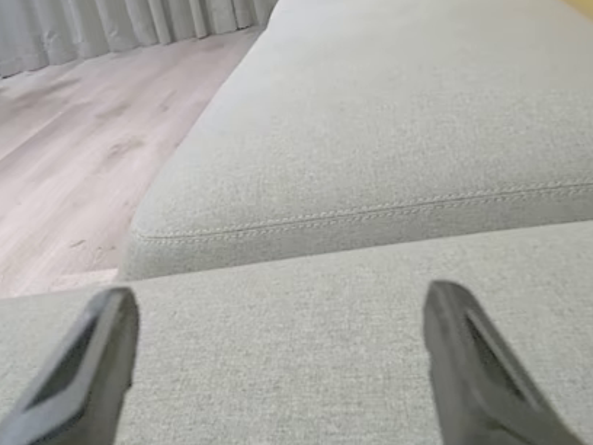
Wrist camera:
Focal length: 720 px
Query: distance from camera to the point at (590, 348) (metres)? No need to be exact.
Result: It's roughly 0.30 m from the lens.
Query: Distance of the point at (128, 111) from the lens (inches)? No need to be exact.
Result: Close to 101 in.
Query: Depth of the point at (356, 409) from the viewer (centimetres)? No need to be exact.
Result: Estimated at 29 cm.
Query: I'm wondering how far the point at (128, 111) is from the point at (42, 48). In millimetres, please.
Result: Just about 1583 mm.
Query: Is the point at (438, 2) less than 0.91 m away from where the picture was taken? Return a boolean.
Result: false
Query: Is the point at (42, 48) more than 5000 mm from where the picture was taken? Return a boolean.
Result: false
